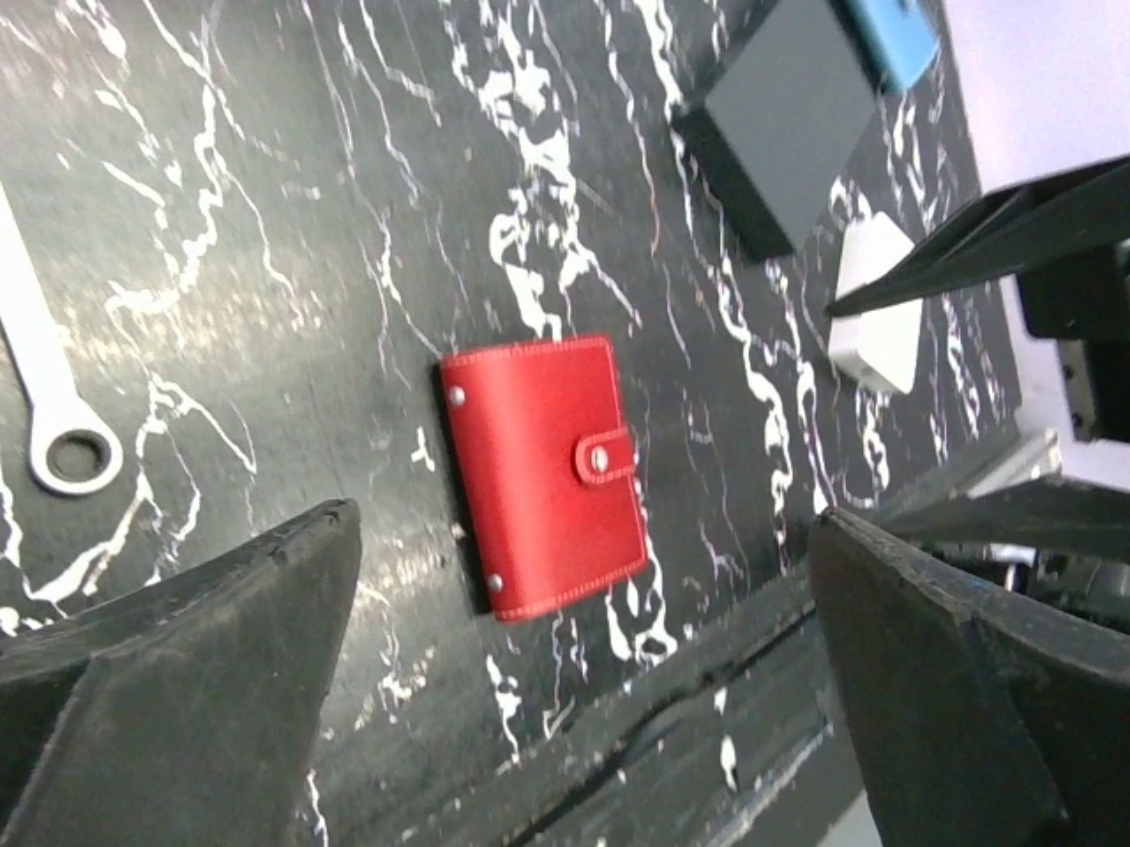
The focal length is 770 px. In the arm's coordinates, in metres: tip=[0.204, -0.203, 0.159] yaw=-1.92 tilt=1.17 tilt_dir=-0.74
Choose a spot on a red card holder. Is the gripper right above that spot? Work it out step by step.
Red card holder: at (542, 436)
Spot straight below the gripper: (298, 528)
Error right in the image ≈ 0.086 m
Error up in the image ≈ 0.037 m
Image right, in the arm's axes = (cos(yaw), sin(yaw)) = (cos(-1.92), sin(-1.92)) = (-0.342, -0.940)
Image up, in the arm's axes = (-sin(yaw), cos(yaw)) = (0.940, -0.342)
Move = error right × image right + error up × image up = 0.086 × (-0.342, -0.940) + 0.037 × (0.940, -0.342) = (0.005, -0.093) m
Goal = tip + move = (0.204, -0.203) + (0.005, -0.093) = (0.209, -0.296) m
Distance to move = √(0.005² + (-0.093)²) = 0.093 m
Lined up (within 0.02 m)? 0.093 ≥ 0.02, so no
